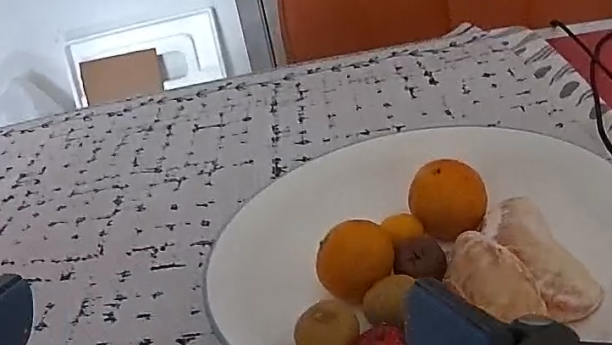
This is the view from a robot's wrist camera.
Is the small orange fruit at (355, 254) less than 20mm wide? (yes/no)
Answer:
No
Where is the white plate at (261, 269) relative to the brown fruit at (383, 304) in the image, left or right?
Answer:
Left
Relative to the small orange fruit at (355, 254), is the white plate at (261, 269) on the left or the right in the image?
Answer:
Left
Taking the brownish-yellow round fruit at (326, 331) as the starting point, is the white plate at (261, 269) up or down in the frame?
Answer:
Up
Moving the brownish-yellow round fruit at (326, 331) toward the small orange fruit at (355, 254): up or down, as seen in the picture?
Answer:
Up
